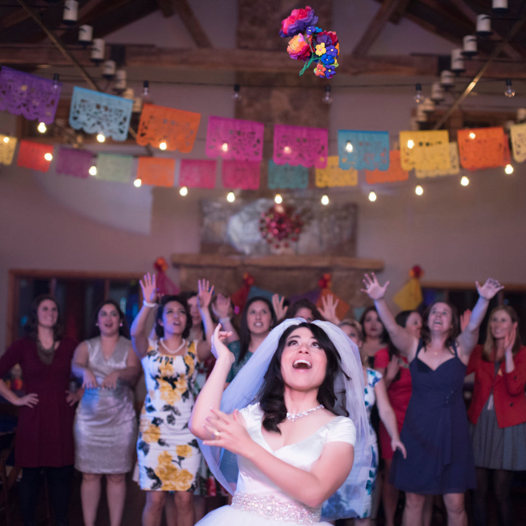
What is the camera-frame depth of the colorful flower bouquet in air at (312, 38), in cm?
284.6
